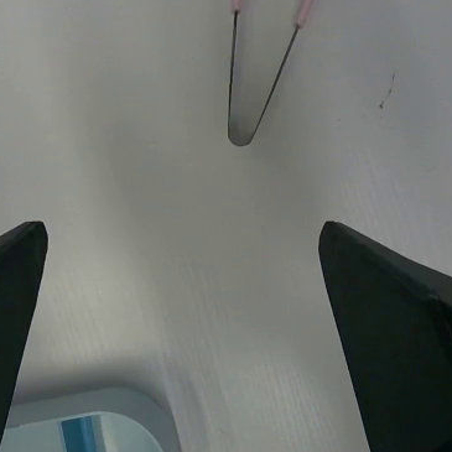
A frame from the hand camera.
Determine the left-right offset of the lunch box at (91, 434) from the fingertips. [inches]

left by 2.4

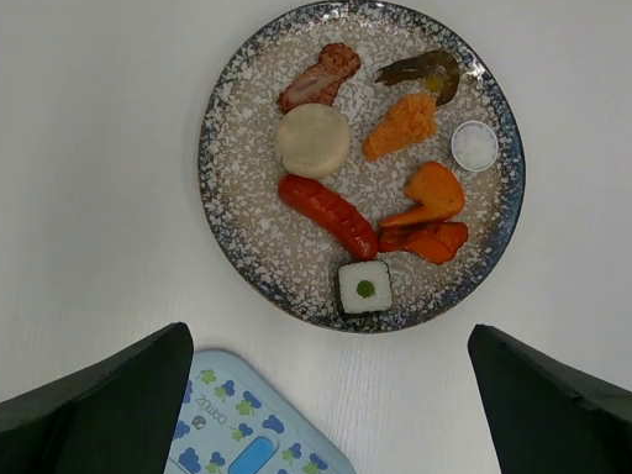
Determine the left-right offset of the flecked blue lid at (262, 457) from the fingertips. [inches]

left by 2.3

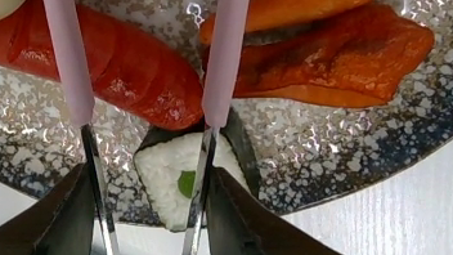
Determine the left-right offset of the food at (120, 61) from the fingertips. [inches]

left by 0.5

